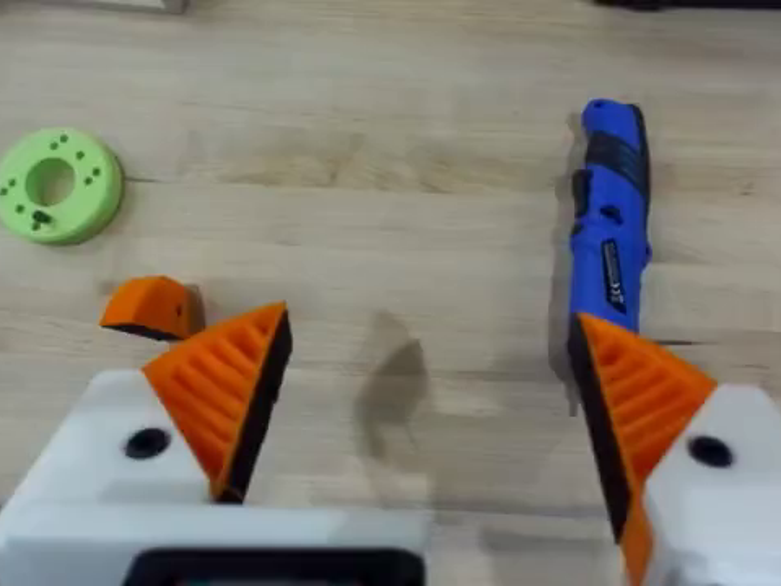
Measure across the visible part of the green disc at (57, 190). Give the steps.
True span ~ 8.8 cm
Edges: (57, 129), (57, 243)
Span in pixels = 243 - 129 = 114 px
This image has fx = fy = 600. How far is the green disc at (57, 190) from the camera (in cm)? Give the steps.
Depth = focal length * true span / span in pixels = 600 * 8.8 / 114 = 46.3 cm
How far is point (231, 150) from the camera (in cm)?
46.0
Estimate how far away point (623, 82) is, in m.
0.466
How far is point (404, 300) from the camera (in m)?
0.434
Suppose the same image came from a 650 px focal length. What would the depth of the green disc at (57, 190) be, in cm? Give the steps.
Depth = focal length * true span / span in pixels = 650 * 8.8 / 114 = 50.2 cm
